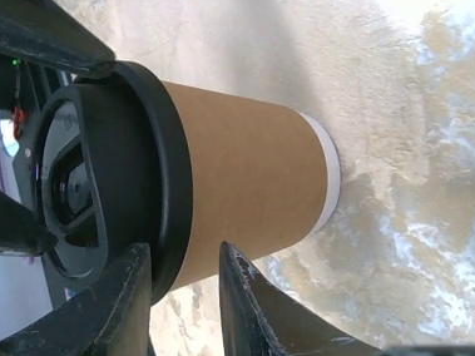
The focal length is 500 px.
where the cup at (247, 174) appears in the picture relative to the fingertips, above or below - above
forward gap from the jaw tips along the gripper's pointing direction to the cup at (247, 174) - 3 cm
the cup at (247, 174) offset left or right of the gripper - 2 cm right
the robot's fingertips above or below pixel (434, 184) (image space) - below
